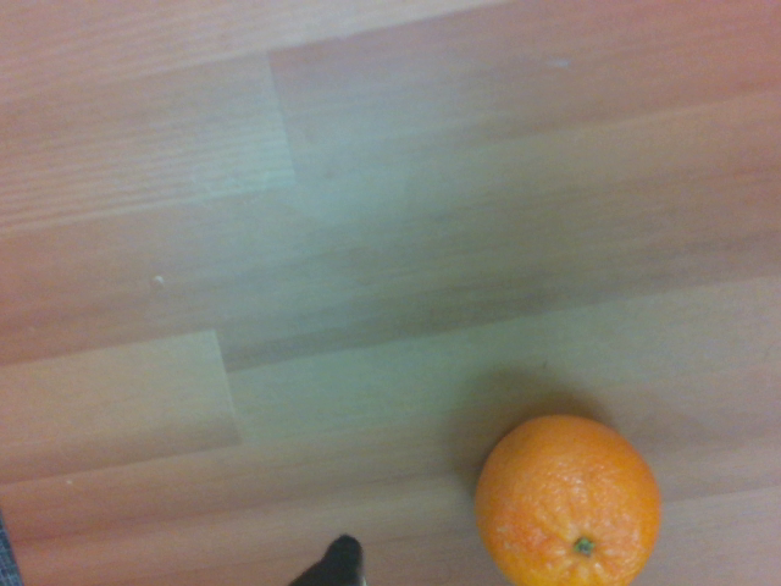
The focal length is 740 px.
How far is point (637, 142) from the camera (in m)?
0.219
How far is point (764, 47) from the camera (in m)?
0.214
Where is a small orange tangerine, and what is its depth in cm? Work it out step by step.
Position in the image: (566, 502)
Endpoints: (475, 500), (660, 500)
Apparent size = 660 - 475 = 185 px
True size: about 5.1 cm
Depth = focal length * true size / apparent size = 740 * 5.1 / 185 = 20.4 cm
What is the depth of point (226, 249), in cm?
23.1
